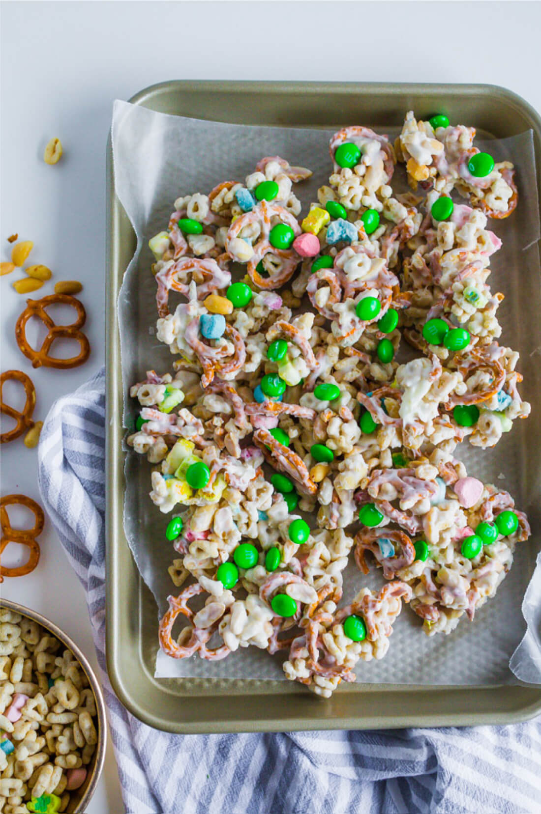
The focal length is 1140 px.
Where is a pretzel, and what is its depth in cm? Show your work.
Location: (265, 245)
Edges: (257, 204), (277, 287)
Size in pixels = sqrt((277 - 257)**2 + (287 - 204)**2) = 85 px
True size ~ 4.1 cm
Distance from the camera = focal length * true size / size in pixels = 1140 * 4.1 / 85 = 55.0 cm
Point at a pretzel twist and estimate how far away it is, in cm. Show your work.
Location: (53, 332)
Edges: (40, 299), (67, 368)
Size in pixels = sqrt((67 - 40)**2 + (368 - 299)**2) = 74 px
True size ~ 3.7 cm
Distance from the camera = focal length * true size / size in pixels = 1140 * 3.7 / 74 = 57.0 cm
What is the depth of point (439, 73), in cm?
59.8
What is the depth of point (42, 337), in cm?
58.7
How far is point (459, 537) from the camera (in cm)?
55.0
